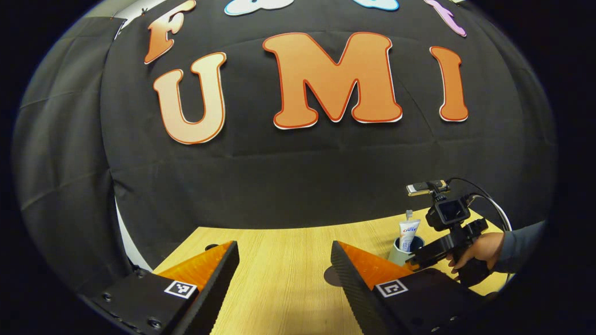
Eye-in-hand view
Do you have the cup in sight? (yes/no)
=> Yes.
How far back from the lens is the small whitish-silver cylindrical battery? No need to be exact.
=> Small whitish-silver cylindrical battery not visible.
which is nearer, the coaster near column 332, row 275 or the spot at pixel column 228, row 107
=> The coaster near column 332, row 275.
